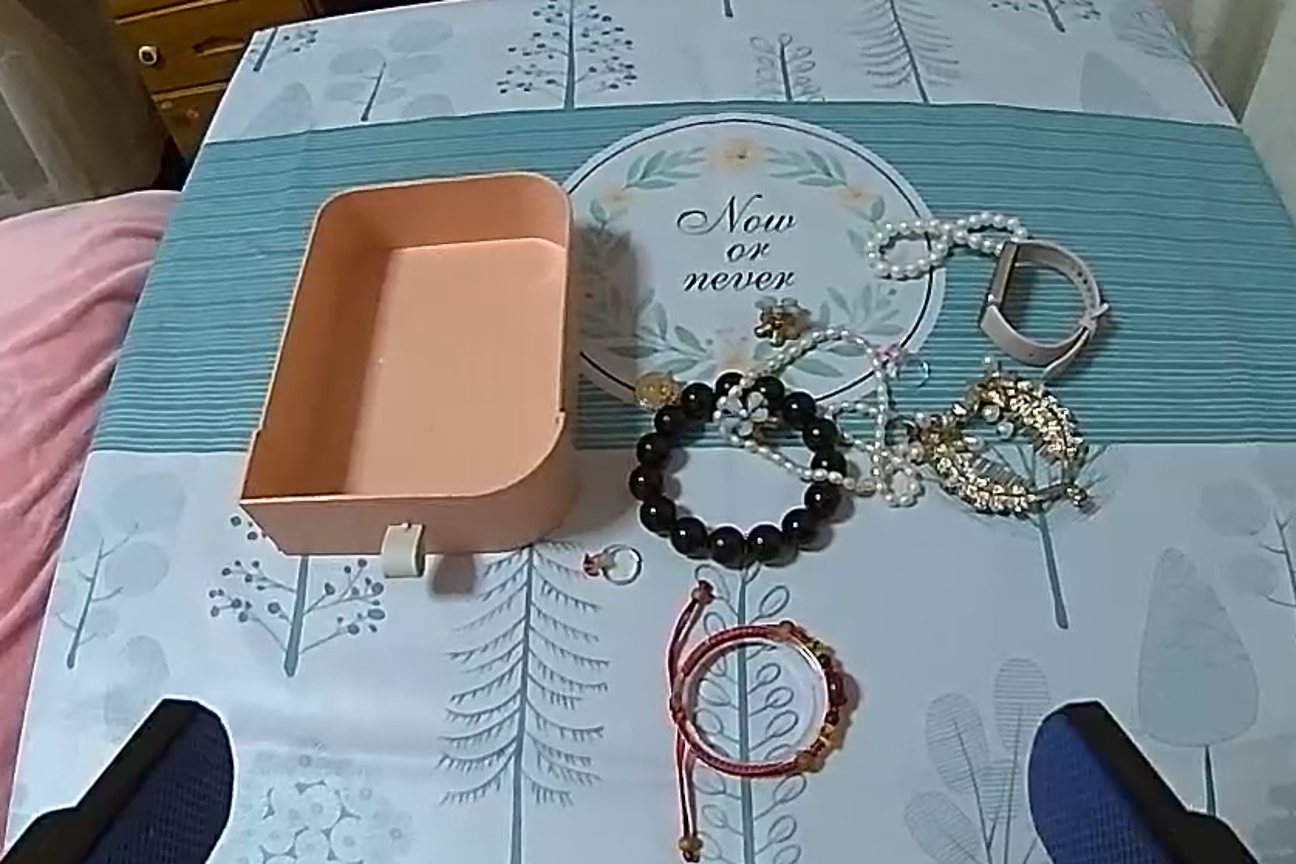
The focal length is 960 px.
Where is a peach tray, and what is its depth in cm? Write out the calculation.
Position in the image: (422, 374)
Endpoints: (274, 374), (571, 370)
Span in pixels = sqrt((571 - 274)^2 + (374 - 370)^2) = 297 px
Actual span: about 13.3 cm
Distance = focal length * actual span / span in pixels = 960 * 13.3 / 297 = 43.0 cm
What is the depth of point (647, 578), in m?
0.375
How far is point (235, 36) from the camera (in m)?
1.209
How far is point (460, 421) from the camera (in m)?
0.420
